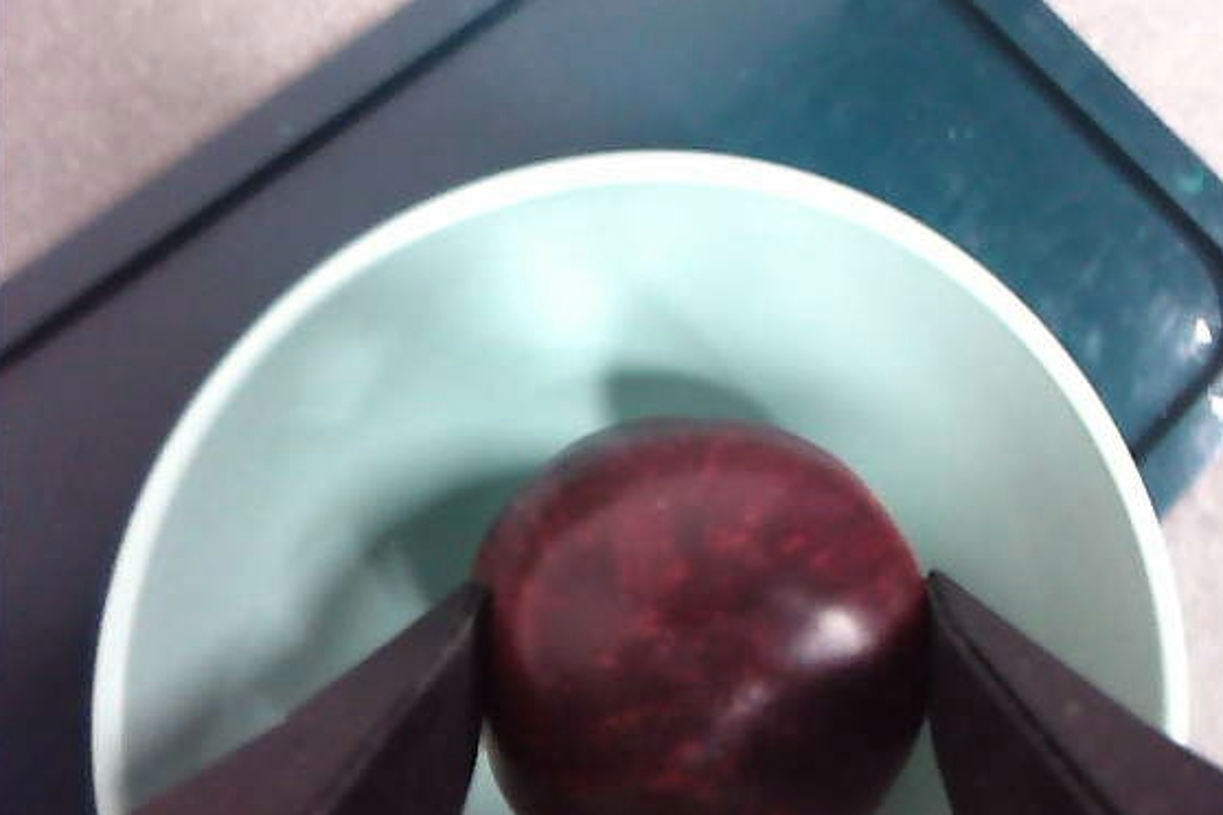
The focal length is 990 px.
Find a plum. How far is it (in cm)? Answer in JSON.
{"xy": [704, 684], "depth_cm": 10.2}
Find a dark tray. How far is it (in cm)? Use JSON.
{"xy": [912, 36], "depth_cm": 20.4}
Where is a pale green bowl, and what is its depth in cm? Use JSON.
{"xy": [649, 301], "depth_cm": 14.9}
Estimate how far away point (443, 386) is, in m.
0.15
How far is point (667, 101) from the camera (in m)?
0.19
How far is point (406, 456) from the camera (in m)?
0.15
